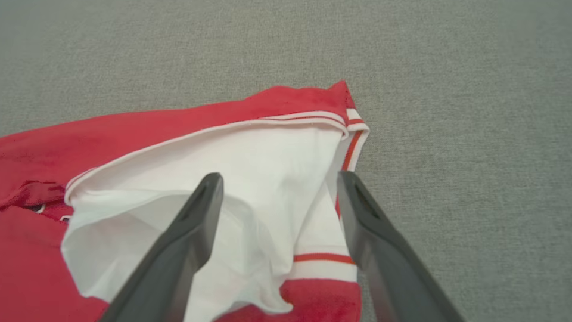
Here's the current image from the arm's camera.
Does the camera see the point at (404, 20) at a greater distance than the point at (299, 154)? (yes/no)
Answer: yes
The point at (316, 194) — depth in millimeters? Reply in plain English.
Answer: Roughly 166 mm from the viewpoint.
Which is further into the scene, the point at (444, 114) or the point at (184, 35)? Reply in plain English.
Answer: The point at (184, 35).
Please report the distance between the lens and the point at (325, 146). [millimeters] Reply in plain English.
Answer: It's roughly 176 mm from the lens.
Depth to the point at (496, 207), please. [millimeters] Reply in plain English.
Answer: The point at (496, 207) sits about 164 mm away.
